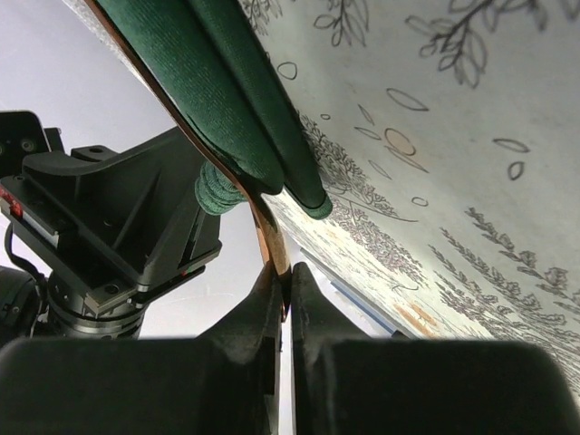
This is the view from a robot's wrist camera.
**Question:** Is pixel x=438, y=119 at a shallower depth than pixel x=336, y=229? Write 1 for yes and 0 for no.
**Answer:** 1

**Question:** Is pixel x=219, y=29 at a shallower depth than pixel x=52, y=365? Write 1 for yes and 0 for no.
**Answer:** 0

**Question:** Is pixel x=320, y=153 at a shallower depth than pixel x=65, y=71? Write 1 for yes and 0 for no.
**Answer:** 1

